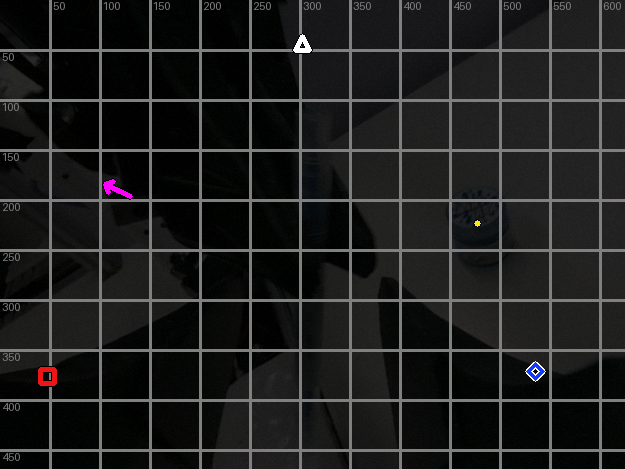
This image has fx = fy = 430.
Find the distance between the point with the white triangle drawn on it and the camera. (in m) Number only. 0.702
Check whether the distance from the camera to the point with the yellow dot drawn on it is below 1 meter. yes
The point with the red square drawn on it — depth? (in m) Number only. 0.065
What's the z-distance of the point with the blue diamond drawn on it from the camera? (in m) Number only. 0.071
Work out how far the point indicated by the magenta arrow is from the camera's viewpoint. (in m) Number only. 0.461
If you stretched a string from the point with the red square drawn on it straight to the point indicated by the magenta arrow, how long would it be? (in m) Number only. 0.442
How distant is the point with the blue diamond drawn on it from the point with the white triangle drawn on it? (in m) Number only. 0.718
